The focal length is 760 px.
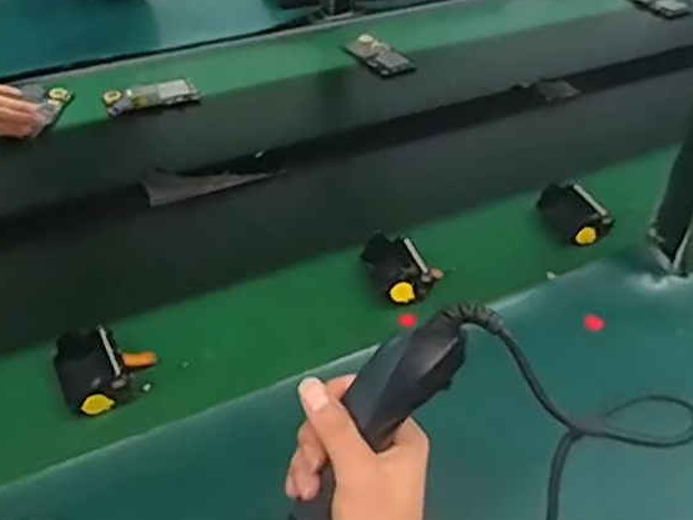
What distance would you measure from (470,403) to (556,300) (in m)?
0.20

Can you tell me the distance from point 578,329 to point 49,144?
687 millimetres

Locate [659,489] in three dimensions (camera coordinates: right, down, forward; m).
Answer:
(0.243, 0.177, 0.623)

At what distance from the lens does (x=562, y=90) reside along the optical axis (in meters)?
1.12

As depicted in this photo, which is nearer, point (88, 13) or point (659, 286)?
point (659, 286)

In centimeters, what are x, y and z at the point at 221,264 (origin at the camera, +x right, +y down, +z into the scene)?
(-14.0, 0.4, 84.2)

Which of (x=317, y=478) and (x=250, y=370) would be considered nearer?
(x=317, y=478)

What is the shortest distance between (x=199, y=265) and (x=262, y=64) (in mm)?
494

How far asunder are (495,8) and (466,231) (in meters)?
0.68

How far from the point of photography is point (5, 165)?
95.7cm

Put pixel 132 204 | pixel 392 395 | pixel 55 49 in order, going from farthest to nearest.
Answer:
pixel 55 49 > pixel 132 204 > pixel 392 395

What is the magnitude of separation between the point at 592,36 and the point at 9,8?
1010 mm

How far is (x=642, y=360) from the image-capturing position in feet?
2.35

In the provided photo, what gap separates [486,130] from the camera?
1.02 meters

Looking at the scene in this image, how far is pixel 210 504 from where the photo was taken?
22.37 inches

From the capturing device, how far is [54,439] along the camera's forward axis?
60.7cm

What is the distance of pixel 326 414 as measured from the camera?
1.473 feet

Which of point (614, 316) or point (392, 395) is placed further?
point (614, 316)

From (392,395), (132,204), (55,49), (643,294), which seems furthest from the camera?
(55,49)

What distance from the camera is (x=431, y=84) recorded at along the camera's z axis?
4.143 feet

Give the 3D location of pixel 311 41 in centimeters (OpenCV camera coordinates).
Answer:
(-5.9, -36.6, 125.7)

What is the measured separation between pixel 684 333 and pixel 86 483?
21.74 inches

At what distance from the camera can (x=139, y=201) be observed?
854 millimetres
